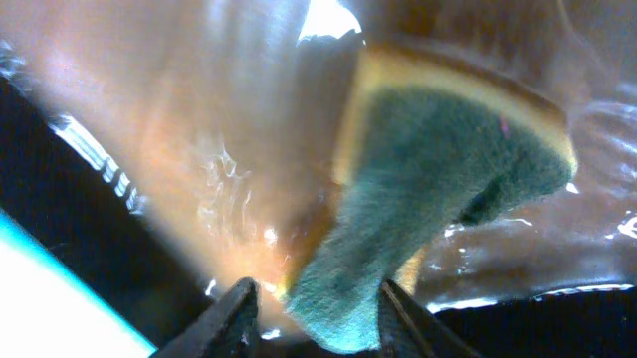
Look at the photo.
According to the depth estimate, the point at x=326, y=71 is ninety-six millimetres from the camera.
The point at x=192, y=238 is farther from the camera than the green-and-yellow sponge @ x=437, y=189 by fifty-eight millimetres.
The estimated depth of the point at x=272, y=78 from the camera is one hundred millimetres.
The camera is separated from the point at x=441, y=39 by eighty-three millimetres.
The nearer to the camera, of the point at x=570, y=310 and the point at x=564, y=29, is the point at x=564, y=29.
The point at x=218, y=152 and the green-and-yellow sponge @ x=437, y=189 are seventy-six millimetres apart.
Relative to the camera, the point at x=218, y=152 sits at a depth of one hundred seventeen millimetres.
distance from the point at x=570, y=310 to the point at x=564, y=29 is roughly one hundred eight millimetres
